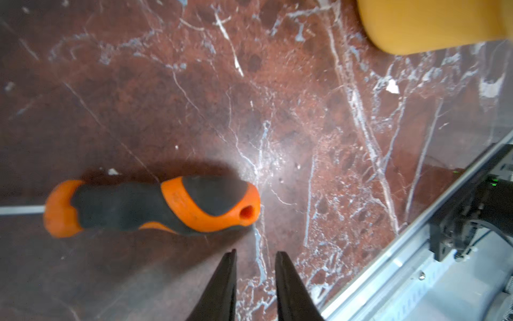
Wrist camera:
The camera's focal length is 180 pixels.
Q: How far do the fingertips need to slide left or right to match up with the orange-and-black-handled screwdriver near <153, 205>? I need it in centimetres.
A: left: 4.0
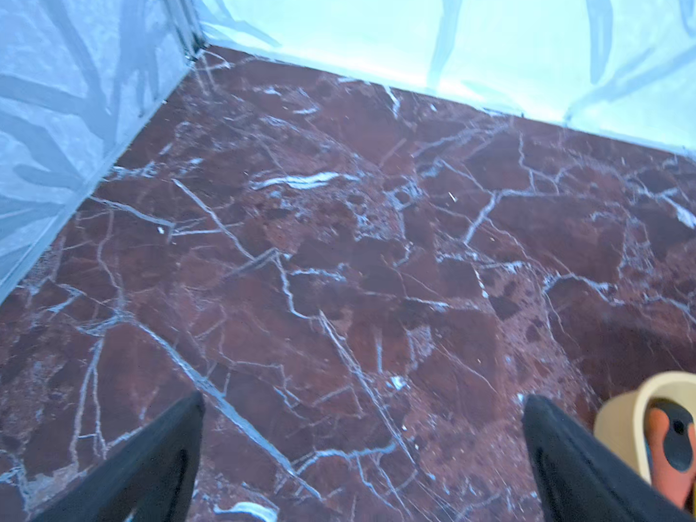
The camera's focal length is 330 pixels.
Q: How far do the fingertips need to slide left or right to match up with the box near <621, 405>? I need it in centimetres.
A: right: 19.9
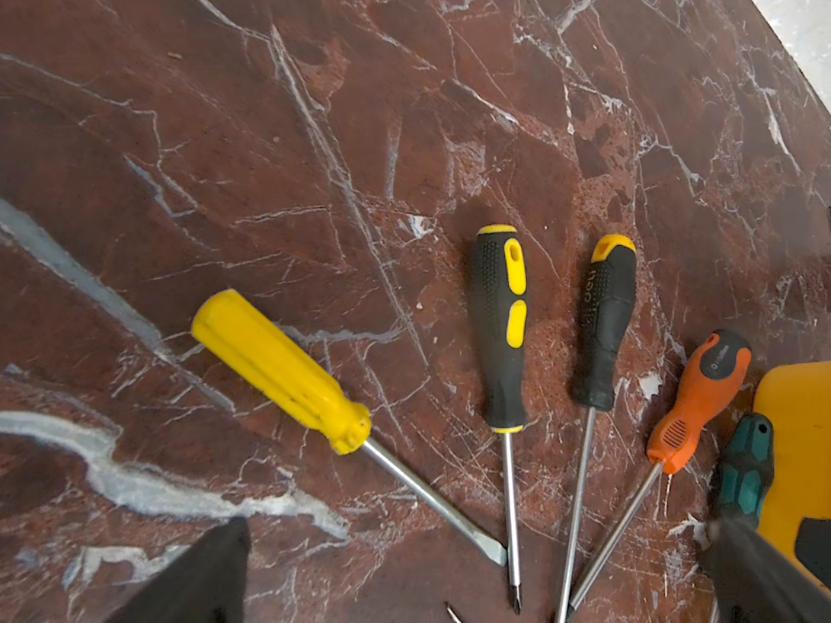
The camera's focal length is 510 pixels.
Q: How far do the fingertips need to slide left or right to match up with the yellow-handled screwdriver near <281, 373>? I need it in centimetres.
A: left: 6.2
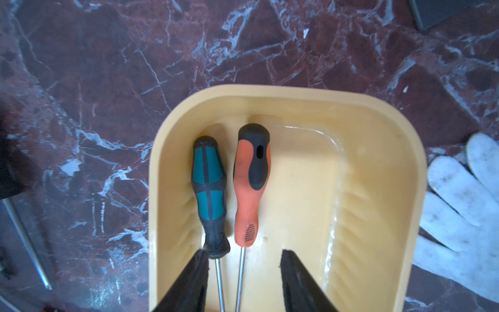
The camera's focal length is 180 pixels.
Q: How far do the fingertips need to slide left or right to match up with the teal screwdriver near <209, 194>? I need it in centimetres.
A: left: 2.9
